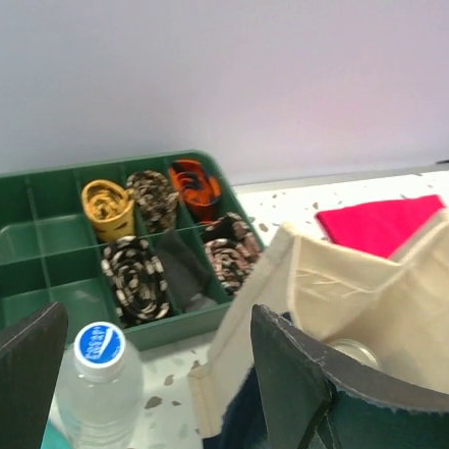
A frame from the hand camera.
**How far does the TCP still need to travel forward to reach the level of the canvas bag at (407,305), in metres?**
Approximately 0.088 m.

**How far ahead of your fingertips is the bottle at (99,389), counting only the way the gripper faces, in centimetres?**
1.8 cm ahead.

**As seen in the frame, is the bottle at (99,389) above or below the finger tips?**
The bottle at (99,389) appears below the finger tips in the frame.

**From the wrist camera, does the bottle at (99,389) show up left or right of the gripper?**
Left!

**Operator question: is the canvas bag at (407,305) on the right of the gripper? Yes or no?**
yes

